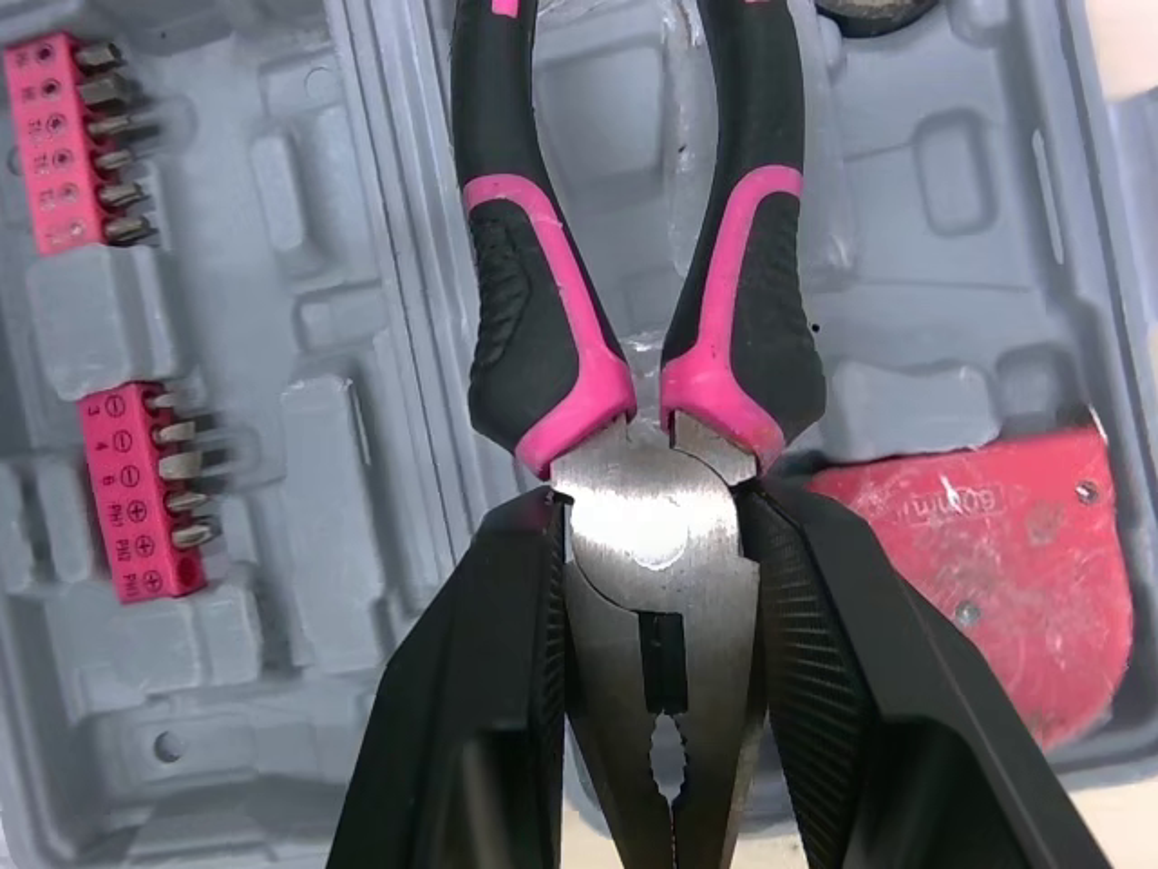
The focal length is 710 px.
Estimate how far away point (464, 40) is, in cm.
10.0
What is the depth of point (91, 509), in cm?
15.6
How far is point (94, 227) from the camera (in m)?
0.152
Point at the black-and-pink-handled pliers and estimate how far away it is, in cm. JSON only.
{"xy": [661, 580], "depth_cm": 8.3}
